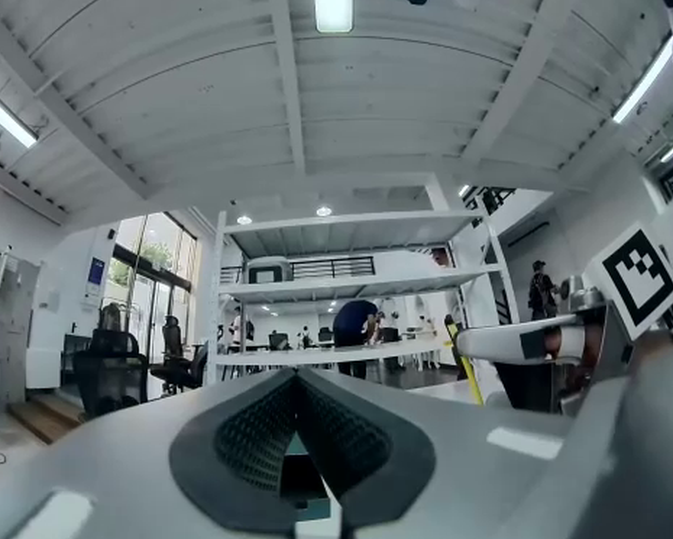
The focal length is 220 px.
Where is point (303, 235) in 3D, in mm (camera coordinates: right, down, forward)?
(-239, -250, 1568)

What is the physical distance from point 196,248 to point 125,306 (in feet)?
10.90

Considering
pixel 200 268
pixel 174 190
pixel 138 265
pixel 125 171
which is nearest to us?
pixel 125 171

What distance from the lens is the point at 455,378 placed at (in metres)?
3.05

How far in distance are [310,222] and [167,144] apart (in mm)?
1613

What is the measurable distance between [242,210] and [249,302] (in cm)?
484.8

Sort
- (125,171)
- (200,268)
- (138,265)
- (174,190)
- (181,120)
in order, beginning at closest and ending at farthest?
1. (181,120)
2. (125,171)
3. (174,190)
4. (138,265)
5. (200,268)

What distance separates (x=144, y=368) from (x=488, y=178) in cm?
381.5

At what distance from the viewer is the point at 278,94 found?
1.36m

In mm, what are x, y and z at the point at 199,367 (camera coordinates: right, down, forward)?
(-1514, 1134, 2030)

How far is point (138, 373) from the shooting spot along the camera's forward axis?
942 millimetres

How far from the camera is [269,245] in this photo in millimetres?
1651

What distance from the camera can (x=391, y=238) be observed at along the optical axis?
1.80 metres

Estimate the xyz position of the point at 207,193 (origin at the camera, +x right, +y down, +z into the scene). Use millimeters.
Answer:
(-1334, -821, 1970)

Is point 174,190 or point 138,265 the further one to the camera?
point 138,265

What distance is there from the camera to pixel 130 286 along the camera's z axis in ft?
10.77

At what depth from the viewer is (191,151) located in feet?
5.36

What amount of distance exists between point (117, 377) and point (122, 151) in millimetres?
2041

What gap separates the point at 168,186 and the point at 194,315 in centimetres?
468.5

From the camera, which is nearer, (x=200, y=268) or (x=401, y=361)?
(x=401, y=361)

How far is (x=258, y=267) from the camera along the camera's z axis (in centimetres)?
137.6

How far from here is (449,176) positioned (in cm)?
221.4
